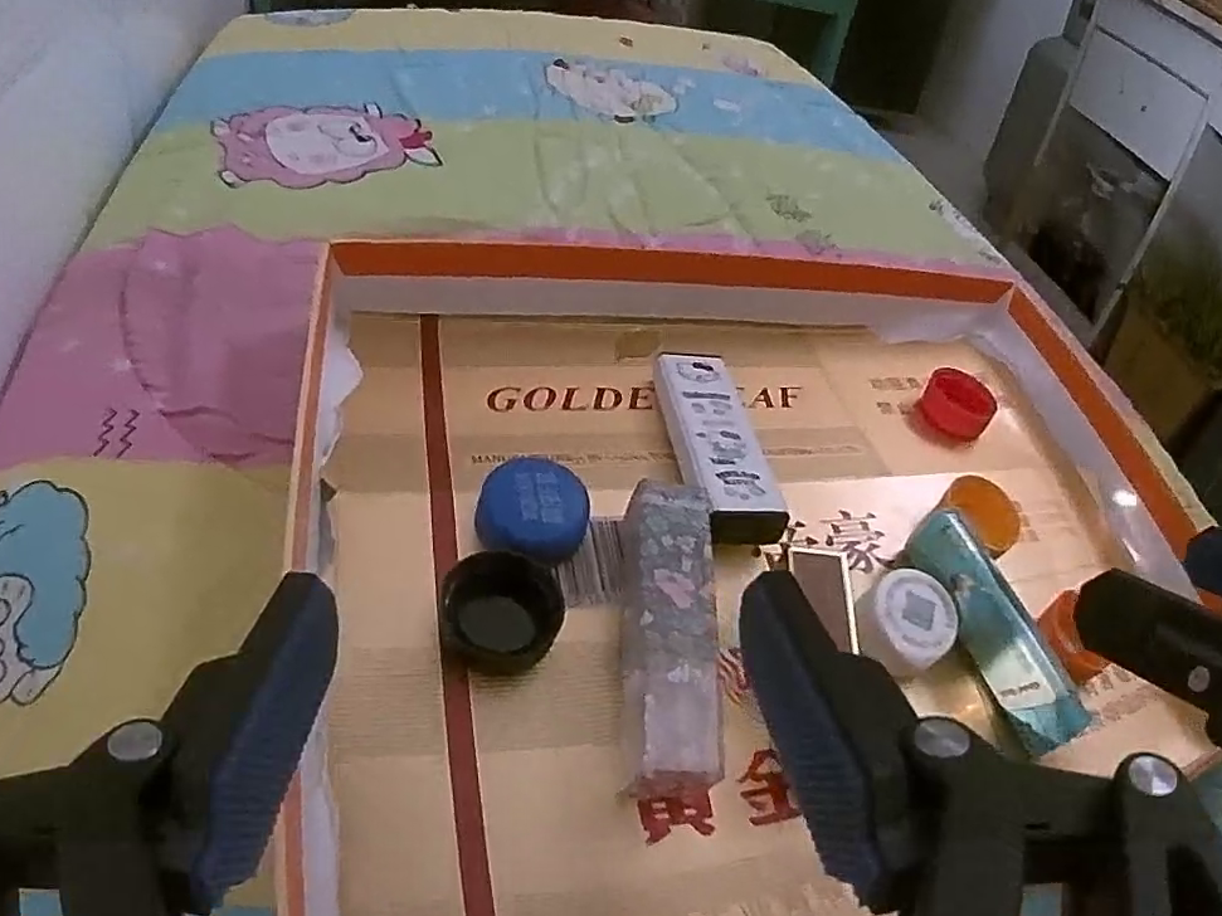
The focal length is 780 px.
Query: Which side of the white cap at (905,614), right or left in the camera view, faces away from the blue cap at (535,501)?
Result: right
Query: Between the white cap at (905,614) and the blue cap at (535,501), which has the smaller pixel column number, counting from the image's left edge: the blue cap at (535,501) or the white cap at (905,614)?
Result: the blue cap
